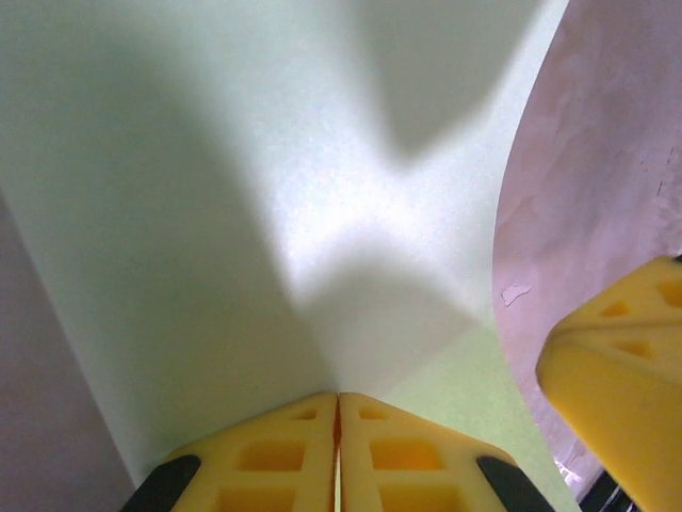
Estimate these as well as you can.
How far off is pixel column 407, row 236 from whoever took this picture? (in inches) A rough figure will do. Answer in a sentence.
The camera sees pixel column 407, row 236 at a depth of 4 inches.
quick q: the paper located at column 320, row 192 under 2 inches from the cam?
nope
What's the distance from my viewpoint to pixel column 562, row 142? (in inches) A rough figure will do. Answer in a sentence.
From the viewpoint of this photo, pixel column 562, row 142 is 5 inches away.
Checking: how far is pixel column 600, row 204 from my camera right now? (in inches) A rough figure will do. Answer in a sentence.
Pixel column 600, row 204 has a depth from the camera of 6 inches.
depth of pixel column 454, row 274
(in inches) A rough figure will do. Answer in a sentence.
In camera coordinates, pixel column 454, row 274 has a depth of 4 inches.
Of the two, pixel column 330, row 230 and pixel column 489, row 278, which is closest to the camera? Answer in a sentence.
Looking at pixel column 330, row 230 and pixel column 489, row 278, the camera sits closer to pixel column 330, row 230.
